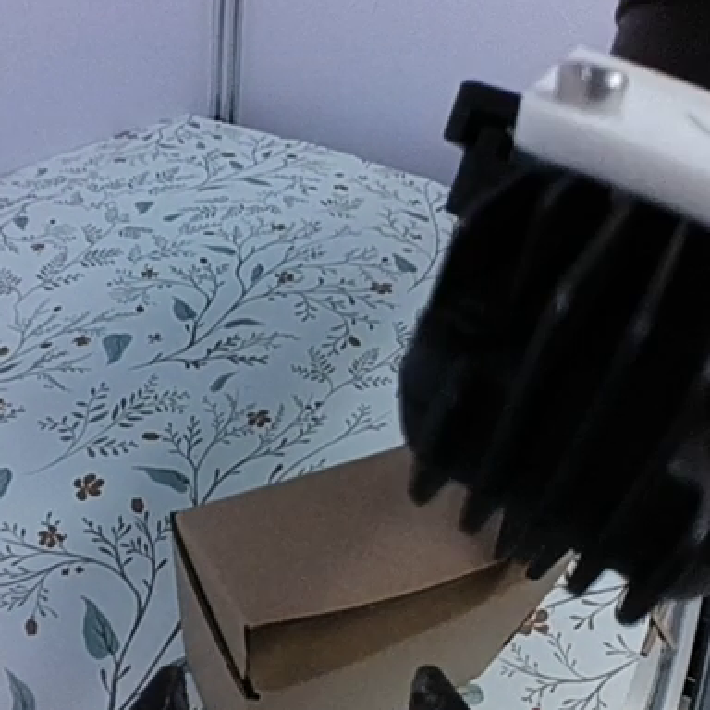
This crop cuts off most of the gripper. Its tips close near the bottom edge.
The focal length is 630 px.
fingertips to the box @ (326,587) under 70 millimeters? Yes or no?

Yes

